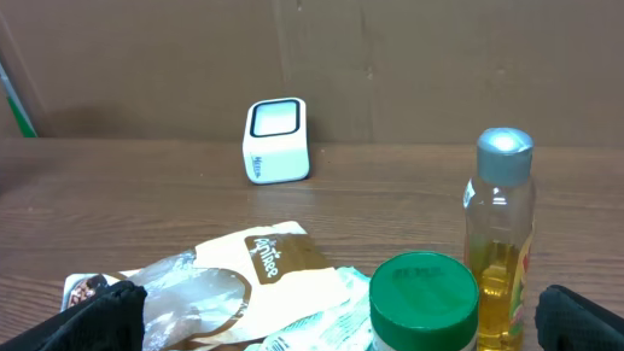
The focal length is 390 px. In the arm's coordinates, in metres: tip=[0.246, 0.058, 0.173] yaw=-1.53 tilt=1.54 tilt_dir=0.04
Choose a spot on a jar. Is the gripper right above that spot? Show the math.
Jar: at (424, 294)
Going straight down, the gripper lands: below the picture
Gap right in the picture ≈ 0.033 m
Gap up in the picture ≈ 0.099 m
Picture right, in the arm's axes = (cos(yaw), sin(yaw)) = (cos(-1.53), sin(-1.53)) = (0.041, -0.999)
Picture up, in the arm's axes = (-sin(yaw), cos(yaw)) = (0.999, 0.041)
Move = gap right * picture right + gap up * picture up = 0.033 * (0.041, -0.999) + 0.099 * (0.999, 0.041) = (0.100, -0.029) m
New position = tip + move = (0.246, 0.058) + (0.100, -0.029) = (0.346, 0.029) m
Length of the move = sqrt(0.100^2 + (-0.029)^2) = 0.104 m
Lined up (within 0.02 m)? 0.104 >= 0.02, so no
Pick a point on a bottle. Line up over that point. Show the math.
Bottle: at (500, 197)
Going straight down, the gripper lands: below the picture
Gap right in the picture ≈ 0.082 m
Gap up in the picture ≈ 0.127 m
Picture right, in the arm's axes = (cos(yaw), sin(yaw)) = (cos(-1.53), sin(-1.53)) = (0.041, -0.999)
Picture up, in the arm's axes = (-sin(yaw), cos(yaw)) = (0.999, 0.041)
Move = gap right * picture right + gap up * picture up = 0.082 * (0.041, -0.999) + 0.127 * (0.999, 0.041) = (0.130, -0.077) m
New position = tip + move = (0.246, 0.058) + (0.130, -0.077) = (0.376, -0.019) m
Length of the move = sqrt(0.130^2 + (-0.077)^2) = 0.151 m
Lined up before the move (within 0.02 m)? 0.151 >= 0.02, so no
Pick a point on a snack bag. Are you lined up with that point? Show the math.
Snack bag: at (234, 288)
Going straight down, the gripper lands: below the picture
Gap right in the picture ≈ -0.111 m
Gap up in the picture ≈ 0.173 m
Picture right, in the arm's axes = (cos(yaw), sin(yaw)) = (cos(-1.53), sin(-1.53)) = (0.041, -0.999)
Picture up, in the arm's axes = (-sin(yaw), cos(yaw)) = (0.999, 0.041)
Move = gap right * picture right + gap up * picture up = -0.111 * (0.041, -0.999) + 0.173 * (0.999, 0.041) = (0.168, 0.118) m
New position = tip + move = (0.246, 0.058) + (0.168, 0.118) = (0.414, 0.176) m
Length of the move = sqrt(0.168^2 + 0.118^2) = 0.205 m
Lined up (within 0.02 m)? 0.205 >= 0.02, so no
